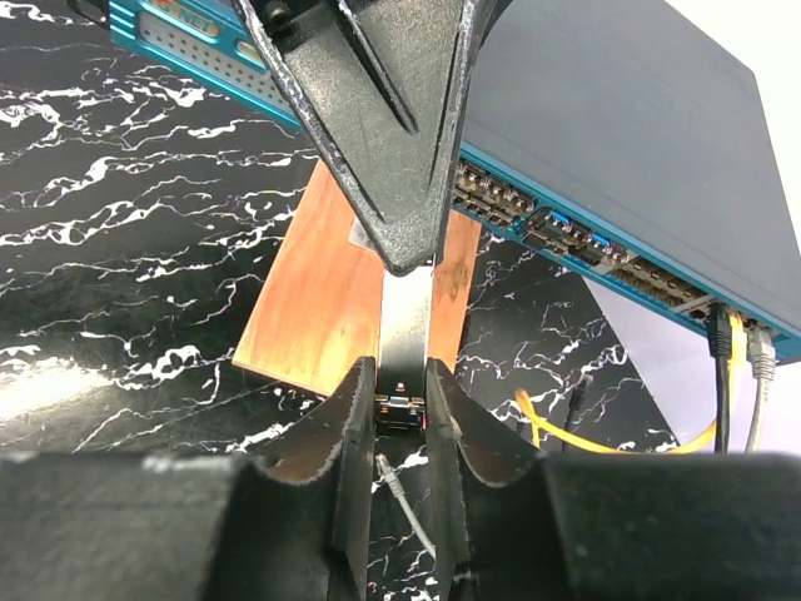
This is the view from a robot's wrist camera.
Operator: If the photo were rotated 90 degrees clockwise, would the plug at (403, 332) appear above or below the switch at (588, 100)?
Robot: above
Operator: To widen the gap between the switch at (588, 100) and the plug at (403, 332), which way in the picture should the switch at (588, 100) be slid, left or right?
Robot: right
